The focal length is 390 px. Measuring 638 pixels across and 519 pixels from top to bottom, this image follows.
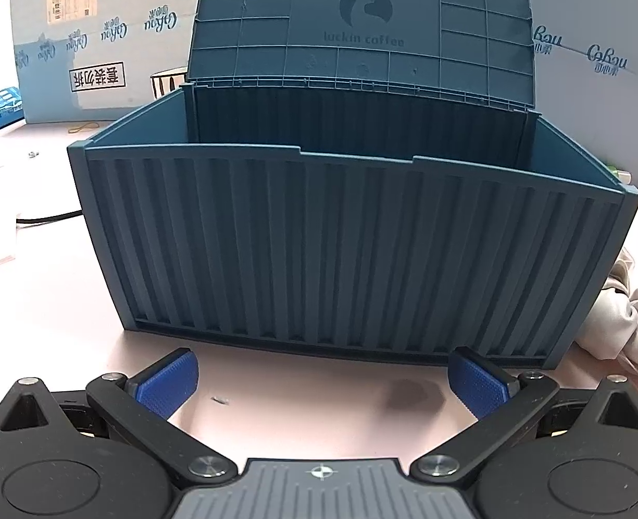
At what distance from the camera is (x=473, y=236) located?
11.9cm

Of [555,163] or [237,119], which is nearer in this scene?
[555,163]

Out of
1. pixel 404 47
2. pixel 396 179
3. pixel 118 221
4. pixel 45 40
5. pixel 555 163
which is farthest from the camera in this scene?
pixel 45 40

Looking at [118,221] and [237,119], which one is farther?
[237,119]

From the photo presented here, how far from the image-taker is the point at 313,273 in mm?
135

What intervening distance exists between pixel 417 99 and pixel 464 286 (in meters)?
0.111

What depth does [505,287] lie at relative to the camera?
0.421 ft

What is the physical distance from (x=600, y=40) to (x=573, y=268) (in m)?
0.331

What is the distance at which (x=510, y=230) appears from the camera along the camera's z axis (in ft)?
0.380

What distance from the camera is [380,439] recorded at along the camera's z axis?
12.9 cm

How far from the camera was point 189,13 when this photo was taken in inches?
13.85

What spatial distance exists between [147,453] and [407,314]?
0.103m

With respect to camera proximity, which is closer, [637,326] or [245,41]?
[637,326]

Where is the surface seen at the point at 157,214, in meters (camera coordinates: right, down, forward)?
(-0.057, -0.016, 0.128)

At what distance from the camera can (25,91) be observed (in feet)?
1.578

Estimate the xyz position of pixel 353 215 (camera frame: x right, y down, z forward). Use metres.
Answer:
(0.011, -0.014, 0.120)

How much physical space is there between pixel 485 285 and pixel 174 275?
116 millimetres

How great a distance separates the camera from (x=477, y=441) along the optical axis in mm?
67

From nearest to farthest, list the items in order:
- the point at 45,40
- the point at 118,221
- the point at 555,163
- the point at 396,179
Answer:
the point at 396,179
the point at 118,221
the point at 555,163
the point at 45,40

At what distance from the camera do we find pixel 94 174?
120 mm

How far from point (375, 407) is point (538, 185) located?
3.85 inches

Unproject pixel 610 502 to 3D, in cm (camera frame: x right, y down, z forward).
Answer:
(4.8, 4.0, 4.0)

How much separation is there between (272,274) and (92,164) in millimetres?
77
